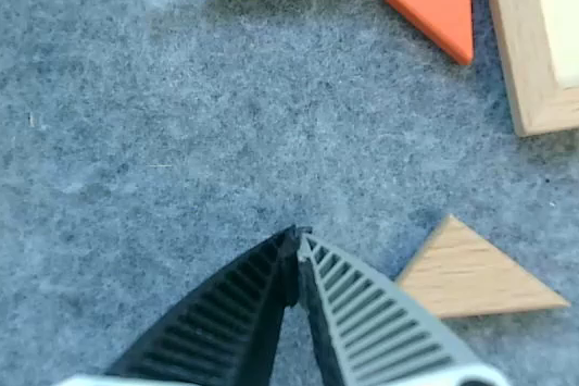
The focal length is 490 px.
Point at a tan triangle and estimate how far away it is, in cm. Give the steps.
Position in the image: (457, 275)
Opposite edges: (464, 316), (509, 257)
Size in the image = sqrt((509 - 464)**2 + (316 - 257)**2) = 74 px
Real size ~ 1.7 cm
Distance from the camera = focal length * real size / size in the image = 490 * 1.7 / 74 = 11.3 cm
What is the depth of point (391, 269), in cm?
12.4
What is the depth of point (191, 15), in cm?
13.5
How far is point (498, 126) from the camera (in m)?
0.123
